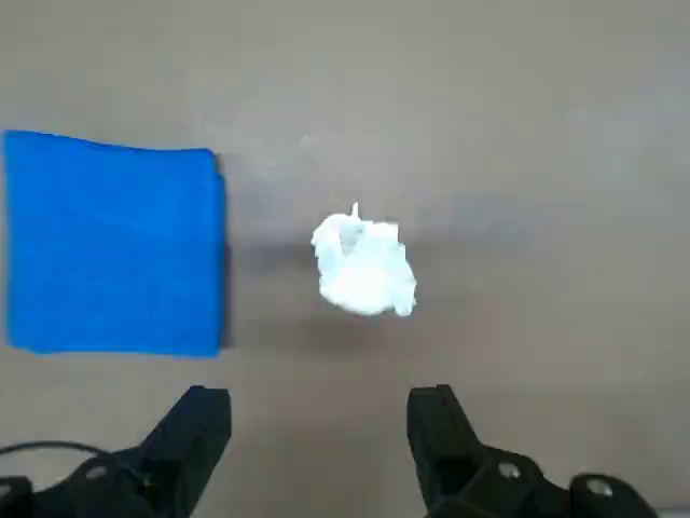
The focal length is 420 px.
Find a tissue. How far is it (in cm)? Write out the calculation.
Pixel: (368, 277)
Edge pixels: (354, 204), (372, 314)
Span in pixels = √((372 - 354)² + (314 - 204)²) = 111 px
Actual span ≈ 10.2 cm
Depth = focal length × actual span / span in pixels = 420 × 10.2 / 111 = 38.6 cm
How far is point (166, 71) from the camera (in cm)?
35.9
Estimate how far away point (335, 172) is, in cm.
38.3
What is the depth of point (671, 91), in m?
0.389
